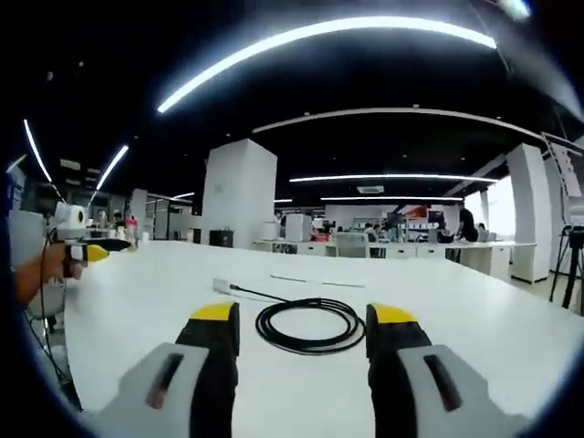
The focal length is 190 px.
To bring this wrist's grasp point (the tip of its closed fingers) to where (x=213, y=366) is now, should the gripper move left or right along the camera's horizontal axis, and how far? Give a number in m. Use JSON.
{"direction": "left", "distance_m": 0.045}

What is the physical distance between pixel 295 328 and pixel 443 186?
6167 mm

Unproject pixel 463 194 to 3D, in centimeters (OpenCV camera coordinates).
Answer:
(498.6, -88.8, 442.0)

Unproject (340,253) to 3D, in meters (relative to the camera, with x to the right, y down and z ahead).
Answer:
(0.454, 0.353, 2.243)

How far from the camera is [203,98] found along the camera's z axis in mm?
2140

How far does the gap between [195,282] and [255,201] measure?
3098mm

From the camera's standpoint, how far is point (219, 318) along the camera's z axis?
0.273 ft

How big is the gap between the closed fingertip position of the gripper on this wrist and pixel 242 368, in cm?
12.1

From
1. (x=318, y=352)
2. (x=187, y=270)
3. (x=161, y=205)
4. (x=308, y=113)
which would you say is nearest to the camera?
(x=318, y=352)

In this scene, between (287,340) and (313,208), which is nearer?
(287,340)

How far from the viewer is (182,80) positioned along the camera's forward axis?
1.612m

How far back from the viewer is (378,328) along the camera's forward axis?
0.076 metres

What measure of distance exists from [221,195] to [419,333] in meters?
3.642

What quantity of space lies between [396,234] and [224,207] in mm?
4615

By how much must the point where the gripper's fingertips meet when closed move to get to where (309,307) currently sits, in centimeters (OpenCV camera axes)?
(0.3, 10.3, 21.4)

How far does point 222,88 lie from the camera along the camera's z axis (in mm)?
2039

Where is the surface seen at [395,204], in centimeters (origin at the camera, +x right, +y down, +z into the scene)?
(269.3, -53.6, 513.0)

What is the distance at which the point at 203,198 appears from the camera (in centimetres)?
352.9

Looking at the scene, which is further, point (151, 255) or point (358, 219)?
point (358, 219)

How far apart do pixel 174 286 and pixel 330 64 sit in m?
2.493

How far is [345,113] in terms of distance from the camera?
2.489 meters

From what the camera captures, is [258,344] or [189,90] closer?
[258,344]

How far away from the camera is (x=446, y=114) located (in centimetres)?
191.2

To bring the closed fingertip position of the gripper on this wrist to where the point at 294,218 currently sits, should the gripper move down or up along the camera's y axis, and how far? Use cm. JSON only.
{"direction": "up", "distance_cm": 12.5}

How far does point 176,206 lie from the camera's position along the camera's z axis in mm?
5429

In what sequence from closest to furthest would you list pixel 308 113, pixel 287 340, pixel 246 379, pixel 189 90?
pixel 246 379, pixel 287 340, pixel 189 90, pixel 308 113

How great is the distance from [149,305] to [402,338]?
0.380 metres
